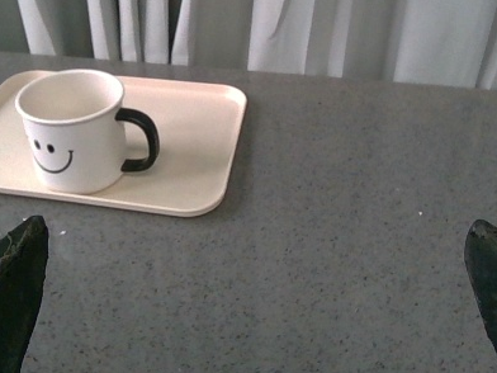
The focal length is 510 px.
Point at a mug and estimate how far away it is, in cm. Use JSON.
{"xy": [67, 127], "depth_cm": 42.1}
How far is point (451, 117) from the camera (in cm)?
58.7
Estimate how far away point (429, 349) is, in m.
0.34
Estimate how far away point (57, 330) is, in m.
0.35
